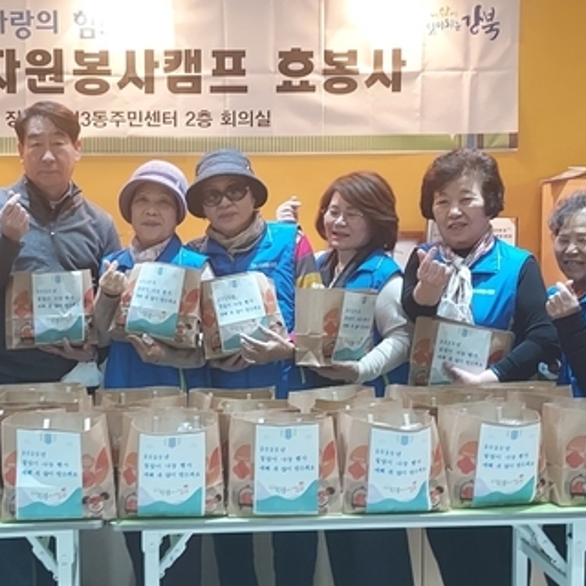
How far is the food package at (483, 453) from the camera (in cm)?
243.0
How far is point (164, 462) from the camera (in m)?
2.315
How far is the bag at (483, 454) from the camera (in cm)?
243.0
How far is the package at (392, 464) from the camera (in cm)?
240.5
